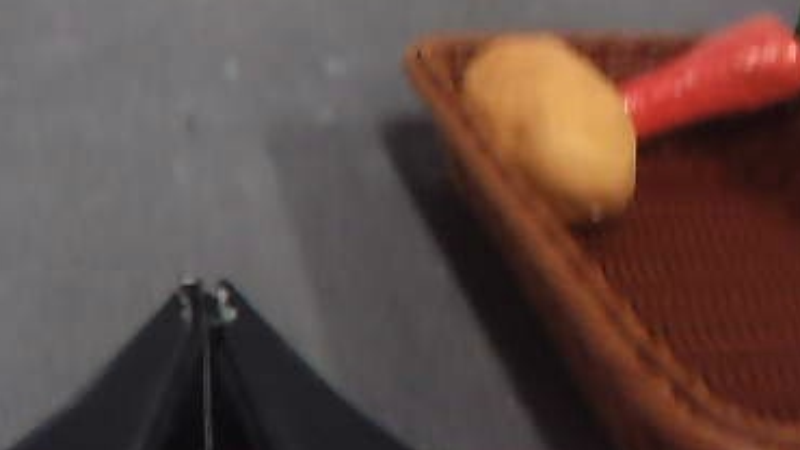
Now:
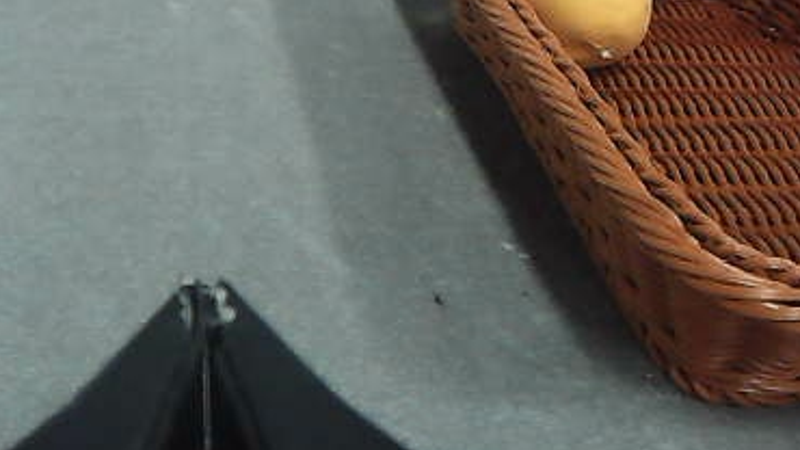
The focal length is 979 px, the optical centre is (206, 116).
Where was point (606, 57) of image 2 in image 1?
[593, 218]
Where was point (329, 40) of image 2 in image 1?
[329, 201]
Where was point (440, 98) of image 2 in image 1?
[439, 257]
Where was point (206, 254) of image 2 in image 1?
hidden
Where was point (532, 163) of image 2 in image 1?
[532, 321]
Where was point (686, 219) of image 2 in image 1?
[676, 382]
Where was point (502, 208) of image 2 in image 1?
[505, 368]
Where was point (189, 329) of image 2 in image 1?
on the gripper
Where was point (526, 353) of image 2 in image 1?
out of view
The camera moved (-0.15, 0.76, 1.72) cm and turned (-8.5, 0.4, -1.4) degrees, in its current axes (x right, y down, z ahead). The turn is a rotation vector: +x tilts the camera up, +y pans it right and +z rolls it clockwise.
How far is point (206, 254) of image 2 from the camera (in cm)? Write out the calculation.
Match in image 1: hidden, so can't triangulate
Estimated depth ~ 31.4 cm
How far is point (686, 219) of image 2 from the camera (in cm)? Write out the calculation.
Match in image 1: (676, 382)
Lens distortion: small
Without the rotation = (676, 382) rotated by (8.5, -0.4, 1.4) degrees = (649, 241)
Disparity in x = 649 - 686 = -37 px
Pixels from centre = 649 - 206 = 443 px
Depth = (focal length * move right - pixels from centre * move ahead) / disparity = (979 * (-0.15) - 443 * 1.72) / (-37) = (-146.85 - 761.96) / (-37) = -908.81 / (-37) = 24.6 cm
